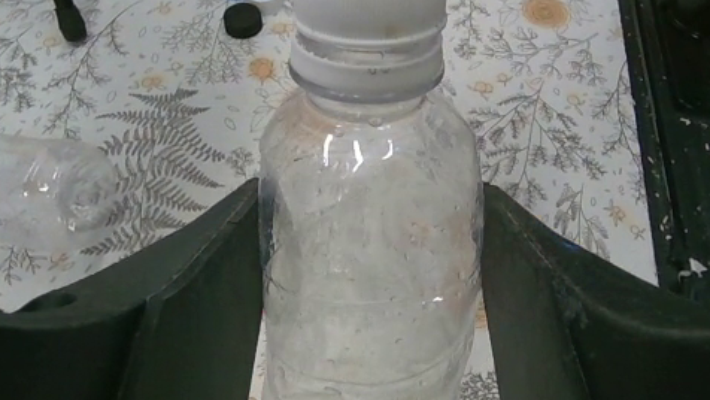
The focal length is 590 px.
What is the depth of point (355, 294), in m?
0.12
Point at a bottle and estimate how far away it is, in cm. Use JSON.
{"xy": [370, 179], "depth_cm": 11.6}
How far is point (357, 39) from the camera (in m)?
0.11
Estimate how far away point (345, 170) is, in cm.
11.6
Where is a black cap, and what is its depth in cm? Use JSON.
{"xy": [240, 18], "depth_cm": 45.9}
